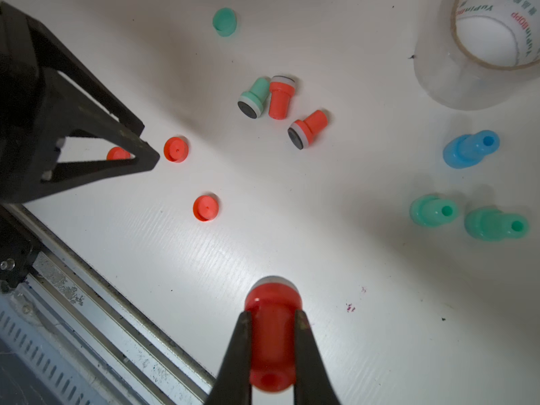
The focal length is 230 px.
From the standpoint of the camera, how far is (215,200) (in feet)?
0.806

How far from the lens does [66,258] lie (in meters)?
0.278

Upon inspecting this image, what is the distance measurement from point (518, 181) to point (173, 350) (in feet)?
1.205

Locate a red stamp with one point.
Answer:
(271, 301)

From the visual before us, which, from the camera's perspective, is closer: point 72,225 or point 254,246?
point 254,246

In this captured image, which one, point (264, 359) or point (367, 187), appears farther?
point (367, 187)

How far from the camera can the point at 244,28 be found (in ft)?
0.825

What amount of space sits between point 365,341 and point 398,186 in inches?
5.47

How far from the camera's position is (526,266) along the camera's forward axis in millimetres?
194

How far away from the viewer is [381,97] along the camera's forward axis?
0.726ft

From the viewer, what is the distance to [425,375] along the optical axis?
204mm

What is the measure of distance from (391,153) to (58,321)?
0.411 metres

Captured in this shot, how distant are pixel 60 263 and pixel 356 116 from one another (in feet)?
1.261

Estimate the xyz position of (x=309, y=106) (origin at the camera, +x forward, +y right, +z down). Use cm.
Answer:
(23.3, 4.1, -9.3)

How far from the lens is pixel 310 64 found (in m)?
0.235

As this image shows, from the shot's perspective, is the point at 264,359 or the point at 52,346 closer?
the point at 264,359

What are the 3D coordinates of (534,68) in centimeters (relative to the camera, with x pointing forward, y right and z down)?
(15.9, 19.1, -9.1)

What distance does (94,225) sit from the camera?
0.897ft
